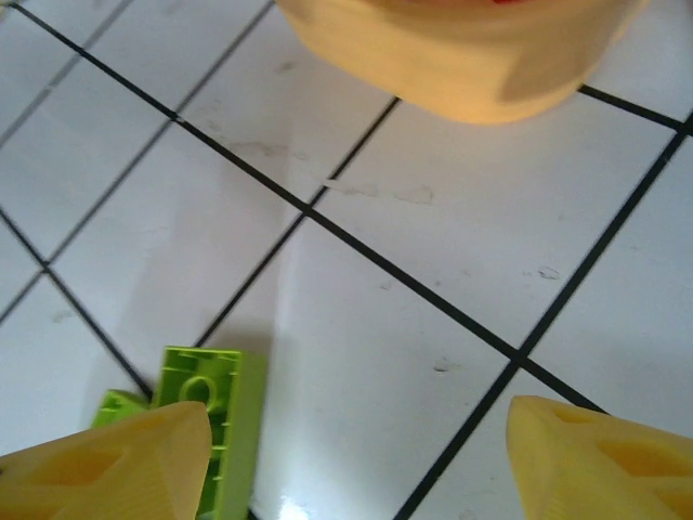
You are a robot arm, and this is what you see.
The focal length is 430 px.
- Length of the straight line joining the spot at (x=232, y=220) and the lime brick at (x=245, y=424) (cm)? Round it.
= 9
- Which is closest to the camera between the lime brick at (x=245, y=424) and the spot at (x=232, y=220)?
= lime brick at (x=245, y=424)
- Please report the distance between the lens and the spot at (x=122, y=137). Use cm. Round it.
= 23
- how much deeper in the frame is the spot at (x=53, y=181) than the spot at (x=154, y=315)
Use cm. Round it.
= 5
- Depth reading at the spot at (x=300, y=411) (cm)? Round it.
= 16
